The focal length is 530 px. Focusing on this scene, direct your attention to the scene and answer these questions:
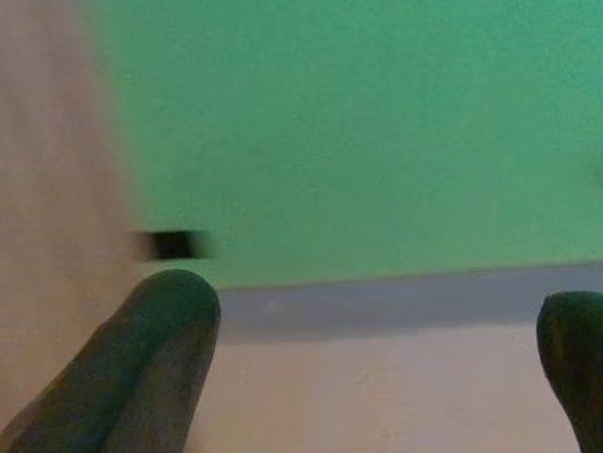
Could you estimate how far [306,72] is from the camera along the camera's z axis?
0.272 metres

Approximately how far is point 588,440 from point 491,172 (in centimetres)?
24.0

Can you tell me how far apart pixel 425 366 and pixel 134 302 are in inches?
13.70

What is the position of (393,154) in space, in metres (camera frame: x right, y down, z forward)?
(0.051, -0.040, 0.294)

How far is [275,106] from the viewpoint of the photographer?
278 millimetres

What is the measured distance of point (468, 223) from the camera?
317mm

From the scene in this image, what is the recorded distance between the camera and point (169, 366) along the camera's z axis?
0.077 m

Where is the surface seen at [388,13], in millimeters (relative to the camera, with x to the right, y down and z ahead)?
(43, -103, 262)

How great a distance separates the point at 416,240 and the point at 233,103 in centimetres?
13.2

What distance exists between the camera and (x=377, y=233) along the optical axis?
1.035 feet

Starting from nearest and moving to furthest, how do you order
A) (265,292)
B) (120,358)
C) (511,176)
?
(120,358), (511,176), (265,292)

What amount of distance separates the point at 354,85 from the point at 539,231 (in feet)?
0.494

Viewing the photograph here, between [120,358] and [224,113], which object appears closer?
[120,358]

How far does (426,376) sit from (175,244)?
22.0 centimetres

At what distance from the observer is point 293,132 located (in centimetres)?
28.5

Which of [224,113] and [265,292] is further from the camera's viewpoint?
[265,292]

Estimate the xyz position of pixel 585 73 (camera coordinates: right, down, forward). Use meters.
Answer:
(0.153, -0.083, 0.280)

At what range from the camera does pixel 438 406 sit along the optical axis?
1.374 ft

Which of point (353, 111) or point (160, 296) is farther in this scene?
point (353, 111)

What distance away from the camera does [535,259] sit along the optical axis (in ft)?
1.093

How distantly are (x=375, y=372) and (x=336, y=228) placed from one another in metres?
0.144

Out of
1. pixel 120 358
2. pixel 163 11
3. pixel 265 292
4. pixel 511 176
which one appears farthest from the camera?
pixel 265 292

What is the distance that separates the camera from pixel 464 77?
10.92 inches
